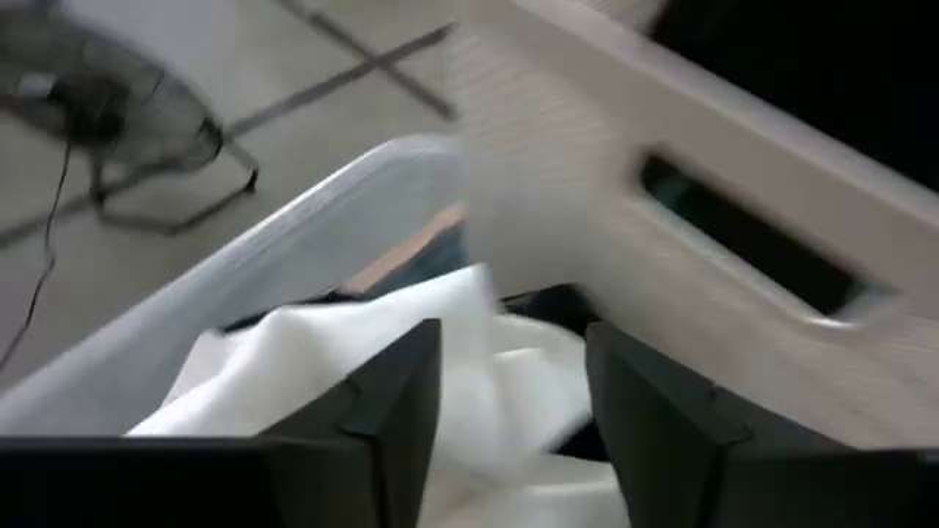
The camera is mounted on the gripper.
The gripper must shift which way to line up with the white cloth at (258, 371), left or right?
=> Left, as far as I can tell.
image from the wrist: is it up or down to get on the white cloth
=> Go down.
